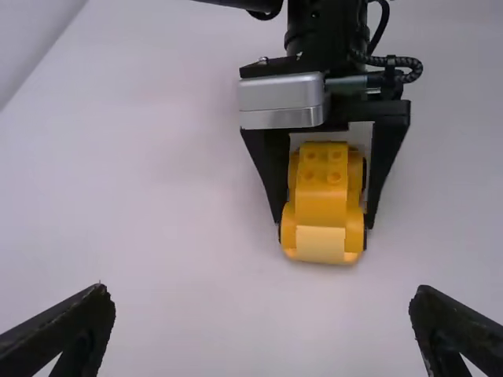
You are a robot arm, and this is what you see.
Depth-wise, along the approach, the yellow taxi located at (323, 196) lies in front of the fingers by 10.2 cm.
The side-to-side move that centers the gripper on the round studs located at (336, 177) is 4.9 cm to the right.
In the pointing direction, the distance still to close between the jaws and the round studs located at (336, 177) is 10.8 cm.
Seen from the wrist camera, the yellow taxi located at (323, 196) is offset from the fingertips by 4.0 cm to the right.
